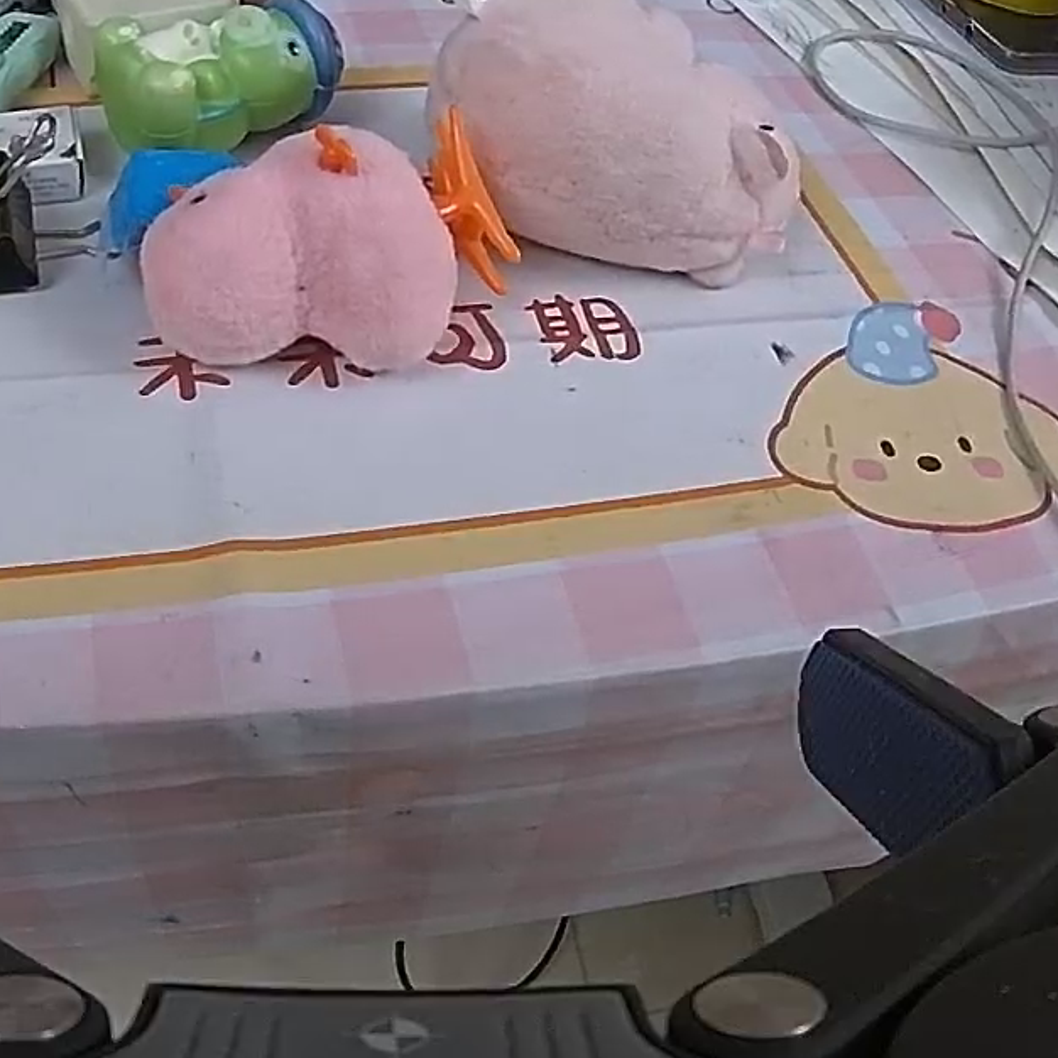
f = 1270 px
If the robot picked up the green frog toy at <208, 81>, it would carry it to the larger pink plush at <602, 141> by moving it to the right in the frame.
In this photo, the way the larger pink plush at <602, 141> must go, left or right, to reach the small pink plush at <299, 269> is left.
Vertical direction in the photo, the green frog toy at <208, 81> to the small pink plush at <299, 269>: down.
